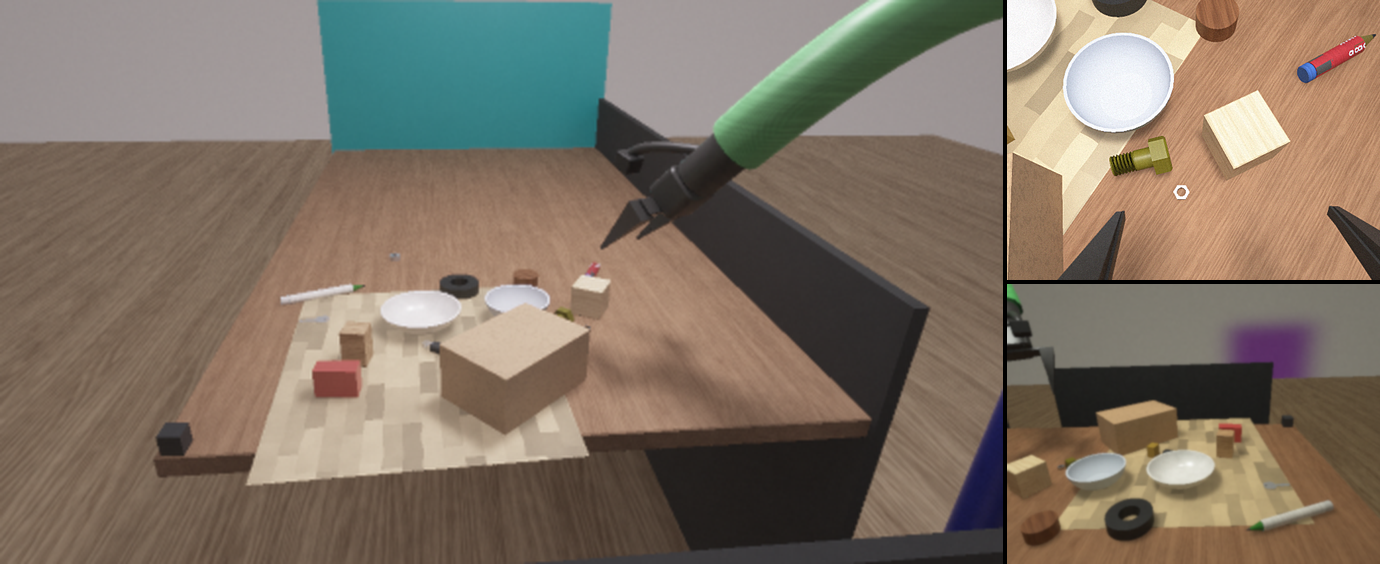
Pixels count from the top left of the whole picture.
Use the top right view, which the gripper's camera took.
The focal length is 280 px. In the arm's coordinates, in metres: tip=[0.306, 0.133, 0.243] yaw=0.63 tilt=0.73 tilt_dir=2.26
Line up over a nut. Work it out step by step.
Nut: pixel (1181, 187)
Where the gripper would land, going straight down: (1206, 225)
Offset right in the picture ≈ -0.023 m
Offset up in the picture ≈ 0.035 m
Picture right, in the arm's axes = (cos(yaw), sin(yaw)) = (cos(0.63), sin(0.63)) = (0.808, 0.589)
Picture up, in the arm's axes = (-sin(yaw), cos(yaw)) = (-0.589, 0.808)
Move = offset right · picture right + offset up · picture up = -0.023 · (0.808, 0.589) + 0.035 · (-0.589, 0.808) = (-0.039, 0.015) m
Goal = tip + move = (0.306, 0.133) + (-0.039, 0.015) = (0.267, 0.148) m
Distance to move = √((-0.039)² + 0.015²) = 0.042 m
Lined up before the move (within 0.02 m)? 0.042 ≥ 0.02, so no
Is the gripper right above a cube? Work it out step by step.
Cube: pixel (1243, 135)
Where the gripper would land, going straight down: (1206, 225)
Offset right in the picture ≈ 0.030 m
Offset up in the picture ≈ 0.068 m
Picture right, in the arm's axes = (cos(yaw), sin(yaw)) = (cos(0.63), sin(0.63)) = (0.808, 0.589)
Picture up, in the arm's axes = (-sin(yaw), cos(yaw)) = (-0.589, 0.808)
Move = offset right · picture right + offset up · picture up = 0.030 · (0.808, 0.589) + 0.068 · (-0.589, 0.808) = (-0.016, 0.073) m
Goal = tip + move = (0.306, 0.133) + (-0.016, 0.073) = (0.290, 0.206) m
Distance to move = √((-0.016)² + 0.073²) = 0.075 m
Lined up (within 0.02 m)? 0.075 ≥ 0.02, so no
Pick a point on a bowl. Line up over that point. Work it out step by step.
Bowl: pixel (1118, 83)
Where the gripper would land, going straight down: (1206, 225)
Offset right in the picture ≈ -0.086 m
Offset up in the picture ≈ 0.150 m
Picture right, in the arm's axes = (cos(yaw), sin(yaw)) = (cos(0.63), sin(0.63)) = (0.808, 0.589)
Picture up, in the arm's axes = (-sin(yaw), cos(yaw)) = (-0.589, 0.808)
Move = offset right · picture right + offset up · picture up = -0.086 · (0.808, 0.589) + 0.150 · (-0.589, 0.808) = (-0.158, 0.071) m
Goal = tip + move = (0.306, 0.133) + (-0.158, 0.071) = (0.148, 0.204) m
Distance to move = √((-0.158)² + 0.071²) = 0.173 m
Lined up before the move (within 0.02 m)? 0.173 ≥ 0.02, so no
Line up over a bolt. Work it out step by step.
Bolt: pixel (1143, 158)
Where the gripper would land, going straight down: (1206, 225)
Offset right in the picture ≈ -0.055 m
Offset up in the picture ≈ 0.059 m
Picture right, in the arm's axes = (cos(yaw), sin(yaw)) = (cos(0.63), sin(0.63)) = (0.808, 0.589)
Picture up, in the arm's axes = (-sin(yaw), cos(yaw)) = (-0.589, 0.808)
Move = offset right · picture right + offset up · picture up = -0.055 · (0.808, 0.589) + 0.059 · (-0.589, 0.808) = (-0.079, 0.015) m
Goal = tip + move = (0.306, 0.133) + (-0.079, 0.015) = (0.227, 0.148) m
Distance to move = √((-0.079)² + 0.015²) = 0.080 m
Lined up before the move (within 0.02 m)? 0.080 ≥ 0.02, so no
